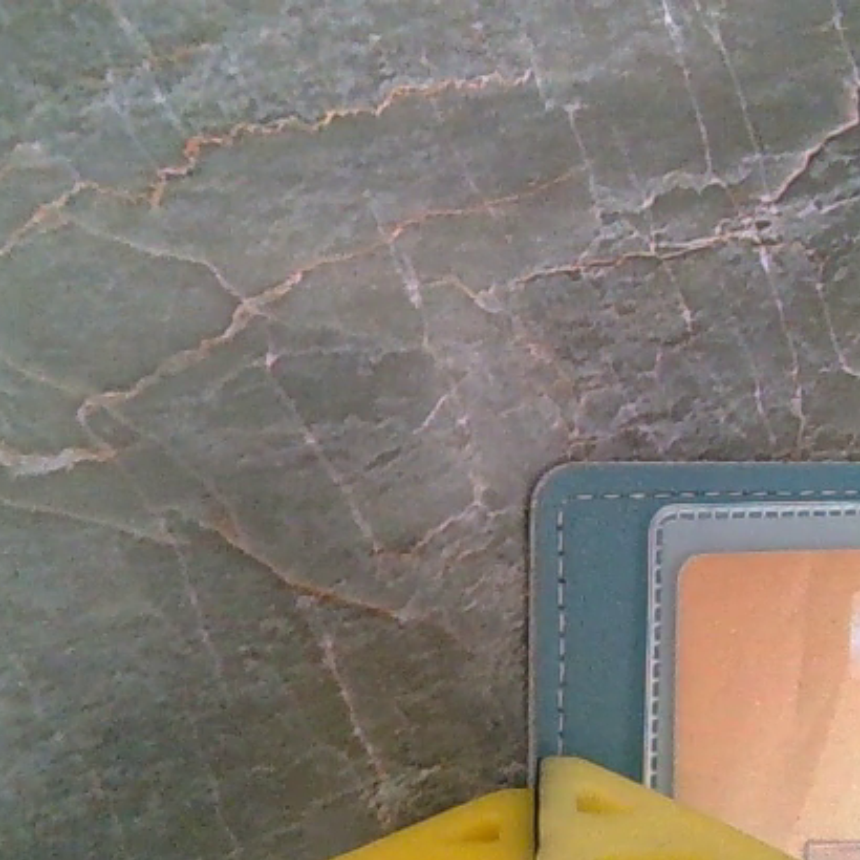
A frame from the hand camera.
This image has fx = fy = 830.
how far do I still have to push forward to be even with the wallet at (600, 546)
1.4 cm
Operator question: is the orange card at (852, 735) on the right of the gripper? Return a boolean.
True
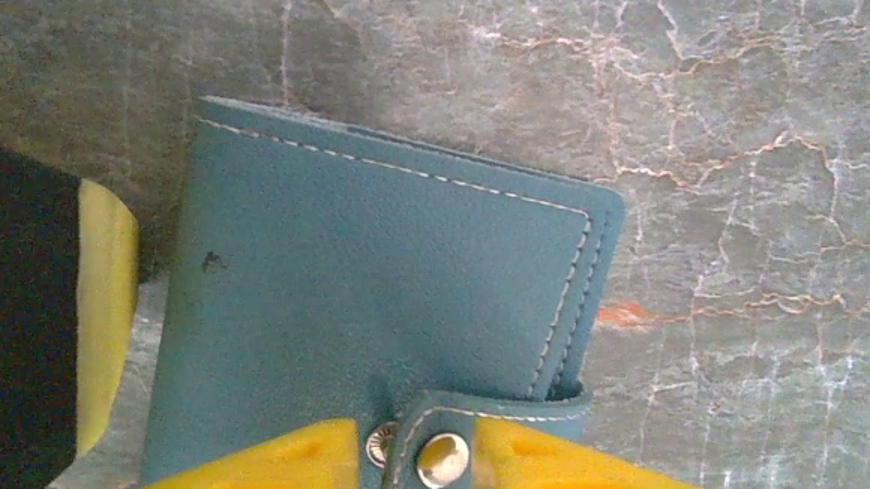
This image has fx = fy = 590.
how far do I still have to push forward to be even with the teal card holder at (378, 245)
1.5 cm
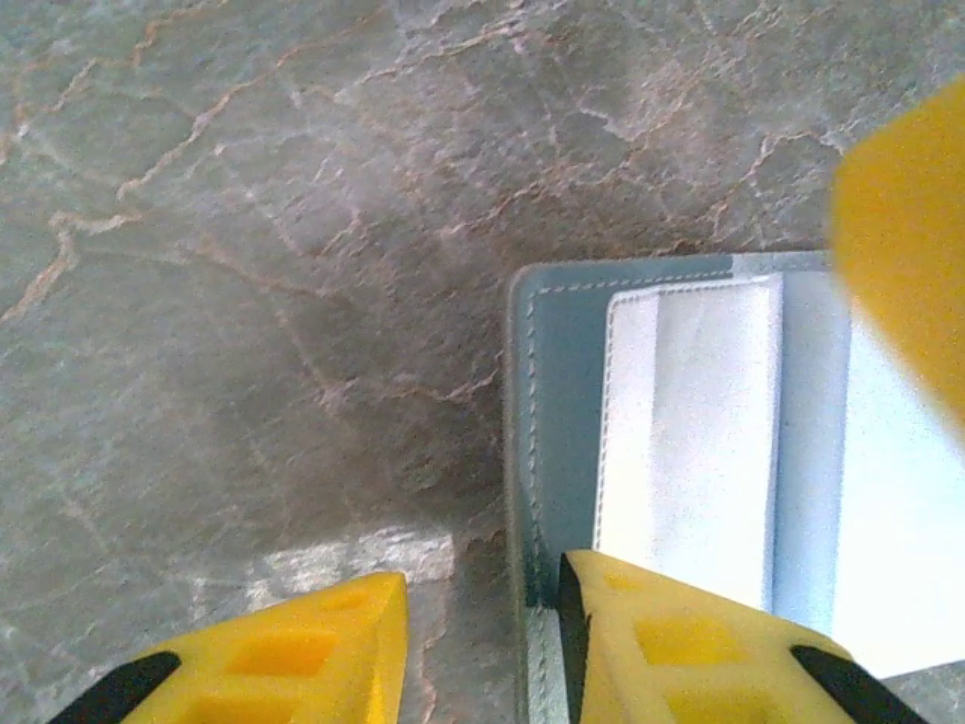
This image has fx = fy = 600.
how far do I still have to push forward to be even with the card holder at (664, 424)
3.9 cm
